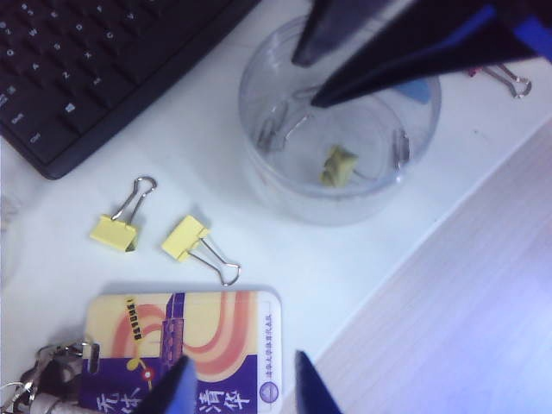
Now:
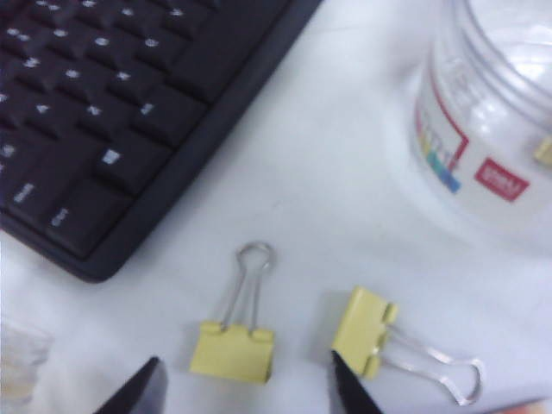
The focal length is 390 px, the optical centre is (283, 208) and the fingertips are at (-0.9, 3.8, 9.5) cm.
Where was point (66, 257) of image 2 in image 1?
[37, 161]
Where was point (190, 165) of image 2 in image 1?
[117, 122]
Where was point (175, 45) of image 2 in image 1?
[125, 39]
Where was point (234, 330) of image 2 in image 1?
[118, 222]
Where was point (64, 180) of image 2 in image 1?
[41, 116]
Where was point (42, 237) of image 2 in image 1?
[25, 147]
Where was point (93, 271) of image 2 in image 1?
[50, 173]
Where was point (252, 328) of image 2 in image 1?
[128, 223]
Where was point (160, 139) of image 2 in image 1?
[101, 102]
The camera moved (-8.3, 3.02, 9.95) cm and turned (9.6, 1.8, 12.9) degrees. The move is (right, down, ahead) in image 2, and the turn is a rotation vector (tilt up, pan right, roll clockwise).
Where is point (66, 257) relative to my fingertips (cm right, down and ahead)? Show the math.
Match in image 1: (37, 161)
Lens distortion: small
Without the rotation = (37, 161) rotated by (-9.6, -1.8, -12.9) degrees = (21, 285)
Parallax in x = 21 - 66 = -45 px
Pixels from centre = 21 - 283 = -262 px
Depth = (focal length × move right - pixels from centre × move ahead) / parallax = (390 × (-8.3) - (-262) × 9.95) / (-45) = (-3237 - (-2606.9)) / (-45) = -630.1 / (-45) = 14.0 cm
Right of the camera = (x - centre x) × depth / focal length = (66 - 283) × 14.0 / 390 = -7.8 cm
Down from the camera = (y - centre y) × depth / focal length = (257 - 208) × 14.0 / 390 = 1.8 cm
Offset = (right, down, depth) - fingertips = (-7.8, 1.8, 14.0) - (-0.9, 3.8, 9.5) = (-6.9, -2.0, 4.5) cm
Between the fingers? no
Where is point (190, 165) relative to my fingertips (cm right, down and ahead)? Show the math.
Match in image 1: (117, 122)
Lens distortion: small
Without the rotation = (117, 122) rotated by (-9.6, -1.8, -12.9) degrees = (97, 228)
Parallax in x = 97 - 190 = -93 px
Pixels from centre = 97 - 283 = -186 px
Depth = (focal length × move right - pixels from centre × move ahead) / parallax = (390 × (-8.3) - (-186) × 9.95) / (-93) = (-3237 - (-1850.7)) / (-93) = -1386.3 / (-93) = 14.9 cm
Right of the camera = (x - centre x) × depth / focal length = (190 - 283) × 14.9 / 390 = -3.6 cm
Down from the camera = (y - centre y) × depth / focal length = (165 - 208) × 14.9 / 390 = -1.6 cm
Offset = (right, down, depth) - fingertips = (-3.6, -1.6, 14.9) - (-0.9, 3.8, 9.5) = (-2.7, -5.4, 5.4) cm
Between the fingers? no
